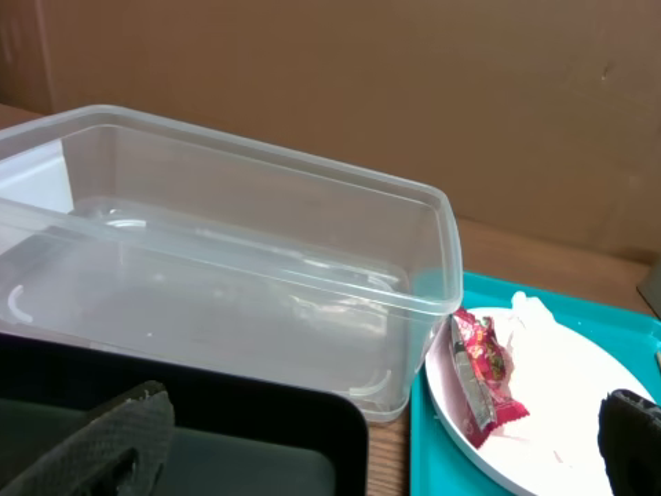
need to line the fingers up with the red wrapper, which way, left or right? right
